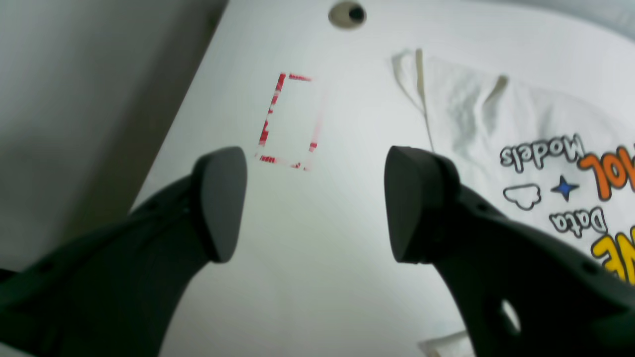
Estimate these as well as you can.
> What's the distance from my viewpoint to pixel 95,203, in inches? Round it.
20 in.
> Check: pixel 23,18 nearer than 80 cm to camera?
Yes.
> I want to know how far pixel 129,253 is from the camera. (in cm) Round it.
6 cm.
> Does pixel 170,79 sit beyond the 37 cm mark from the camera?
Yes.
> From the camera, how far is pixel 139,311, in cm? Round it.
7 cm.
